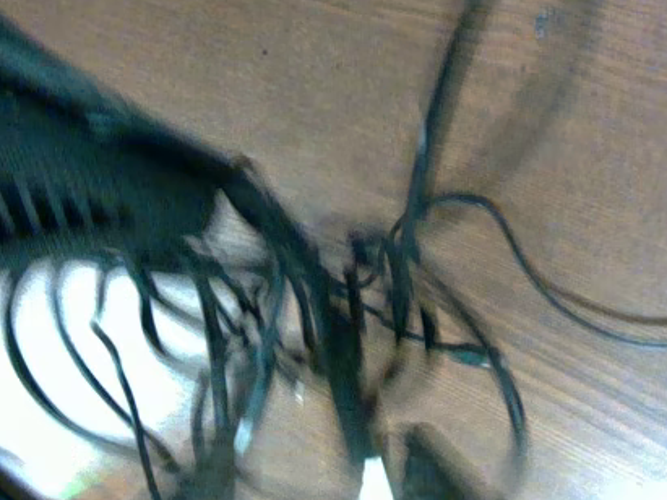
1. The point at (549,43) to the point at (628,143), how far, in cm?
It's about 6.9 cm.
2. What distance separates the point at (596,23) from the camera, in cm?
Looks like 27.9 cm.
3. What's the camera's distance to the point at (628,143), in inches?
I'd say 10.9 in.
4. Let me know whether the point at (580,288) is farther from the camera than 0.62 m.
No
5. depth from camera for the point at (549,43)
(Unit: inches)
The depth is 11.3 in.
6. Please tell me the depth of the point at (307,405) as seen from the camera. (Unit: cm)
Somewhere near 36.0 cm.
